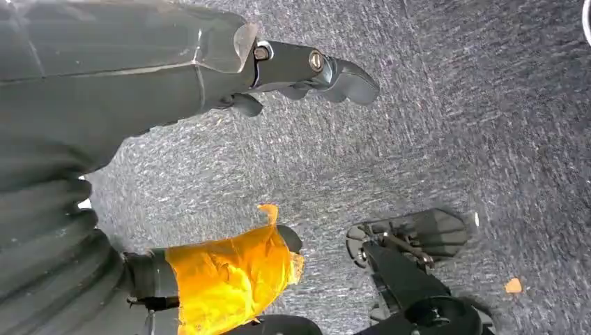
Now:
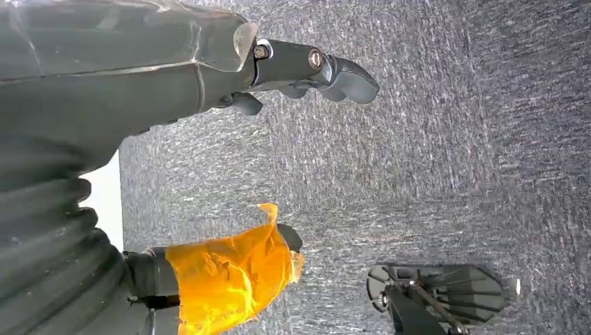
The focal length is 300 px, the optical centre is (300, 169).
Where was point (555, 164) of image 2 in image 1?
[493, 104]
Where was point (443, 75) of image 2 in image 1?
[386, 38]
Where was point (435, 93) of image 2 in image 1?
[382, 56]
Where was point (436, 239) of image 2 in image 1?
[402, 192]
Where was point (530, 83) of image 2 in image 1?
[462, 34]
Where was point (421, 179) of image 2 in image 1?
[381, 139]
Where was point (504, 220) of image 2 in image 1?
[457, 163]
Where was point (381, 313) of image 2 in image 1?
[363, 269]
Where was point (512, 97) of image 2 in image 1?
[449, 49]
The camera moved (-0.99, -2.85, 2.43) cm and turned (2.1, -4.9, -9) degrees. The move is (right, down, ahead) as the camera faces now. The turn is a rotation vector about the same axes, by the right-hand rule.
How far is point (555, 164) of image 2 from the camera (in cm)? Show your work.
Same point in image 1: (493, 104)
Lens distortion: small
With the camera's turn undone = (493, 104) rotated by (-2.1, 4.9, 9) degrees = (538, 146)
Disparity in y = 146 - 164 = -18 px
Pixels from centre = 146 - 169 = -23 px
Depth = (focal length * move down - pixels from centre * move ahead) / disparity = (300 * (-2.85) - (-23) * 2.43) / (-18) = (-855 - (-55.89)) / (-18) = -799.11 / (-18) = 44.4 cm
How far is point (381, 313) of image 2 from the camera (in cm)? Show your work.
Same point in image 1: (363, 269)
Lens distortion: small
With the camera's turn undone = (363, 269) rotated by (-2.1, 4.9, 9) degrees = (373, 294)
Disparity in y = 294 - 313 = -19 px
Pixels from centre = 294 - 169 = 125 px
Depth = (focal length * move down - pixels from centre * move ahead) / disparity = (300 * (-2.85) - 125 * 2.43) / (-19) = (-855 - 303.75) / (-19) = -1158.75 / (-19) = 61.0 cm
